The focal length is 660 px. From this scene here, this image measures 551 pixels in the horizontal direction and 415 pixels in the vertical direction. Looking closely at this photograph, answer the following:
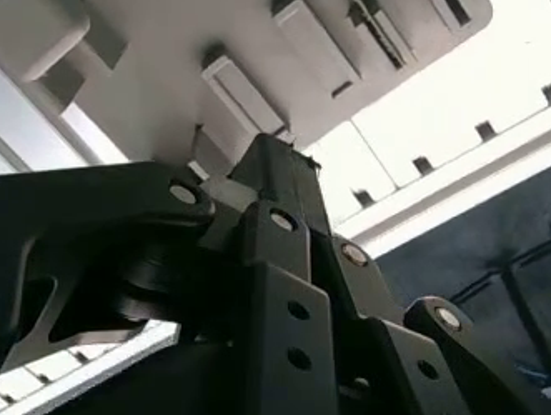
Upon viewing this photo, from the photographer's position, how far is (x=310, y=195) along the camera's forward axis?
0.496ft

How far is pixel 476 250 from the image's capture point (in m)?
1.44

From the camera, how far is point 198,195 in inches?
4.67

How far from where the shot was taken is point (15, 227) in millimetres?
88

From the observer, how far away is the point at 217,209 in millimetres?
127

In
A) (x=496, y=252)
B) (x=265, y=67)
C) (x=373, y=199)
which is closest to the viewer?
(x=265, y=67)

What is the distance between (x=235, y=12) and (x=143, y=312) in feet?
0.84

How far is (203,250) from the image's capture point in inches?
4.47

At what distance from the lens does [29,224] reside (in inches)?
3.54

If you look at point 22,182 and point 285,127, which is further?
point 285,127

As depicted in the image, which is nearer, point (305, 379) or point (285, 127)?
point (305, 379)

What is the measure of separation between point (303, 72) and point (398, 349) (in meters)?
0.27

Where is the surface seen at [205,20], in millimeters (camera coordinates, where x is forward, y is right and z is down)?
(340, -36, -97)

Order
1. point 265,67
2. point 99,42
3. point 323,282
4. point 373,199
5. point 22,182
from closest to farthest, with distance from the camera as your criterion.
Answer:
point 22,182, point 323,282, point 99,42, point 265,67, point 373,199

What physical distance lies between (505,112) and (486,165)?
3.5 cm

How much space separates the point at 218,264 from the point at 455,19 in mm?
247

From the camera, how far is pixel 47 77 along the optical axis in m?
0.33

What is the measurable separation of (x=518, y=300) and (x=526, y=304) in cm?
2.2

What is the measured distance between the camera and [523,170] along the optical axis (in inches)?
15.58

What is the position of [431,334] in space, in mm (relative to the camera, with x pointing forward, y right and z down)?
(120, 28, 23)

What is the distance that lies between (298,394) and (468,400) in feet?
0.14

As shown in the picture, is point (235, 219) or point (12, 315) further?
point (235, 219)

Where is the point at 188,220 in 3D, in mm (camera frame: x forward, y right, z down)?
(111, -15, 2)
